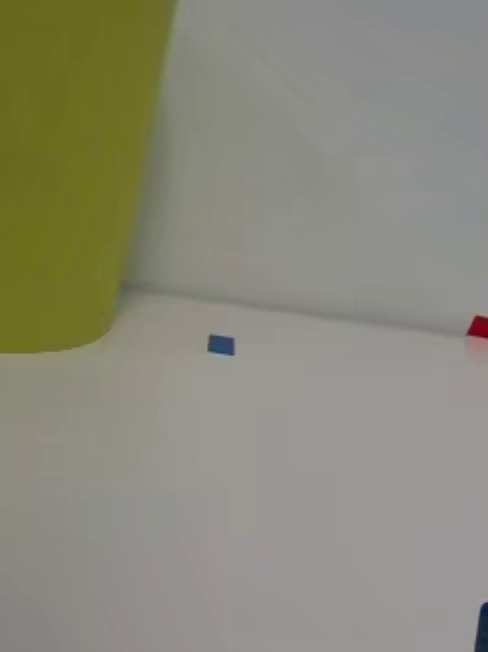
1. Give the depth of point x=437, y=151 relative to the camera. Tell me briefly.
Judging by eye, point x=437, y=151 is 63.3 centimeters from the camera.
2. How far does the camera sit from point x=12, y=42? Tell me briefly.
The range from the camera to point x=12, y=42 is 41.3 centimeters.
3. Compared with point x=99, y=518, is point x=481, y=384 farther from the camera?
Yep.
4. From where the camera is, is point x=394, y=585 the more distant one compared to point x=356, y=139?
Nope.
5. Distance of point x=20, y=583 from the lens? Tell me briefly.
The camera's distance to point x=20, y=583 comes out to 27.7 centimeters.
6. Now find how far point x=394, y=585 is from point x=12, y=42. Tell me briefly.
Straight-line distance, point x=12, y=42 to point x=394, y=585: 32.9 centimeters.
